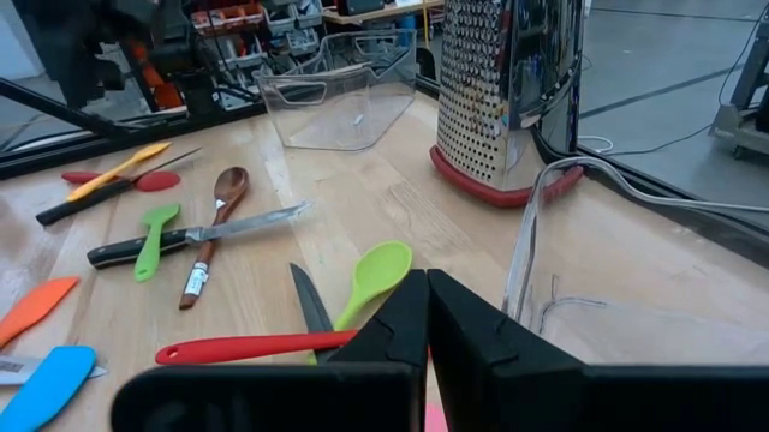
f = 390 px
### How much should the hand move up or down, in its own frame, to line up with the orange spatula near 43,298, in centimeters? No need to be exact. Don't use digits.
down by fourteen centimetres

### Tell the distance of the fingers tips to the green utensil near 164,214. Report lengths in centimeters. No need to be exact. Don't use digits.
forty-two centimetres

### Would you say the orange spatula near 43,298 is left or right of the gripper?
left

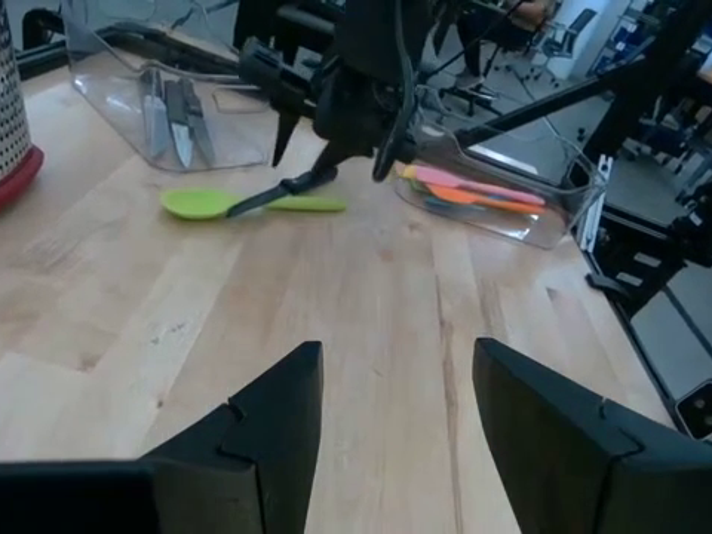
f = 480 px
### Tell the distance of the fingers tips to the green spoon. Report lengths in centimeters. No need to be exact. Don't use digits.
thirty-seven centimetres

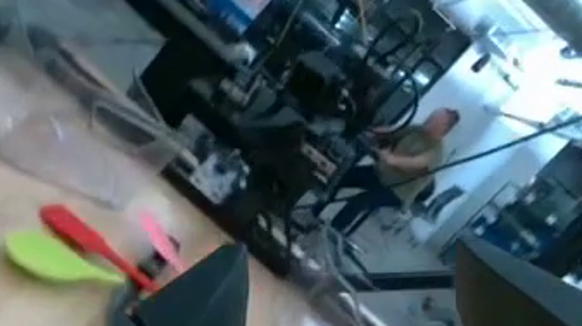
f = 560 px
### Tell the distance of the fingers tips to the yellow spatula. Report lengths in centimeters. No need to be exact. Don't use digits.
thirty-five centimetres

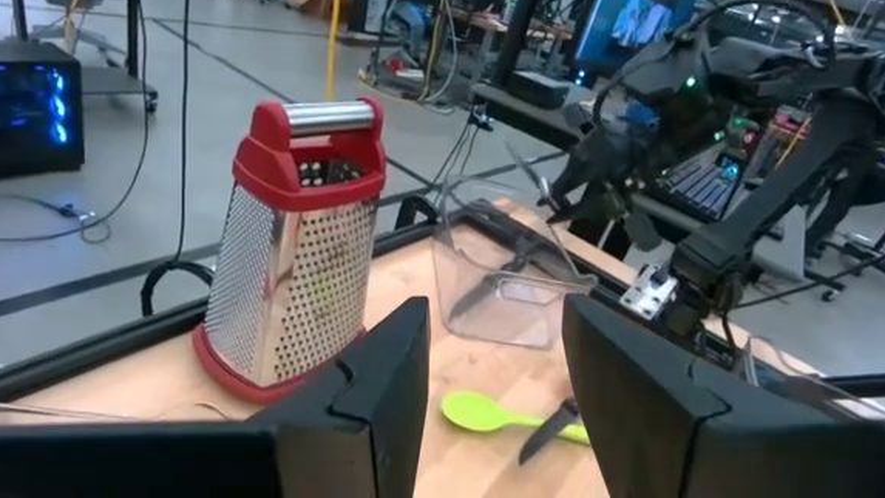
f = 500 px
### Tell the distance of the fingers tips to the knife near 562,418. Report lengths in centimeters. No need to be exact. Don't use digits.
forty-four centimetres

